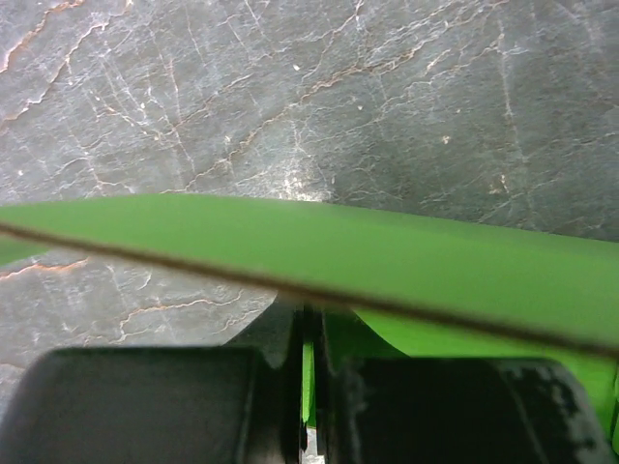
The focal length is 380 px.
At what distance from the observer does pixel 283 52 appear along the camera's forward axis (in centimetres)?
14.5

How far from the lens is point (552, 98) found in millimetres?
130

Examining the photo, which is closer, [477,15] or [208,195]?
[477,15]

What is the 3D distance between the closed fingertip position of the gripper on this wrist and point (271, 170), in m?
0.048

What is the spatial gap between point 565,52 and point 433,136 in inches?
1.96

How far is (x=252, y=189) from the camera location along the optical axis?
157 millimetres

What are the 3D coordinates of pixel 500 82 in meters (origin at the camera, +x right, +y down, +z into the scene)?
(0.065, -0.053, 0.132)

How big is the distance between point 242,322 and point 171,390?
0.141 m

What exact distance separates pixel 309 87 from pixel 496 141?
72mm

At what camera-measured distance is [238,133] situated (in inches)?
6.08

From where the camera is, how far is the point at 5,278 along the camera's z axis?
0.193m

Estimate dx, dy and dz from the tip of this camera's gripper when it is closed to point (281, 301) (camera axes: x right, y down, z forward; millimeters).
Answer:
(-8, 1, -34)

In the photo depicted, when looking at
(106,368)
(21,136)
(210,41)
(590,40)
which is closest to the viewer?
(106,368)

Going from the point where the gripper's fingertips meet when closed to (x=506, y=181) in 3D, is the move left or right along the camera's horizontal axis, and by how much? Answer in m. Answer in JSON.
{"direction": "right", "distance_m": 0.072}

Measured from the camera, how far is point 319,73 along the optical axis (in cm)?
14.4

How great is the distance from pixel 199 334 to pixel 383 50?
14.3 cm

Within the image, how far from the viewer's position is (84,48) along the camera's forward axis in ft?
0.532

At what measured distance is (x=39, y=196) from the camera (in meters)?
0.179

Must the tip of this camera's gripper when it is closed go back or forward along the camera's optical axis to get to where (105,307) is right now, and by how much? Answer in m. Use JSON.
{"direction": "forward", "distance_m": 0.034}

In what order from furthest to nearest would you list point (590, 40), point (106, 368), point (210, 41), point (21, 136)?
point (21, 136), point (210, 41), point (590, 40), point (106, 368)

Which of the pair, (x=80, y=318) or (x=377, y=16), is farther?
(x=80, y=318)

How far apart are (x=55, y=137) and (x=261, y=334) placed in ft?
0.501

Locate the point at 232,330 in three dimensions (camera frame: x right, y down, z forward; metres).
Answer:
(-0.037, 0.044, 0.170)

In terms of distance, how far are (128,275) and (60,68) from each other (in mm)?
97

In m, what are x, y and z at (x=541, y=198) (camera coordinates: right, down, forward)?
(0.081, -0.012, 0.136)

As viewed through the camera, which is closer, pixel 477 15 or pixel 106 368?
pixel 106 368

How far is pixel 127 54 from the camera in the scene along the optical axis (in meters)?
0.159
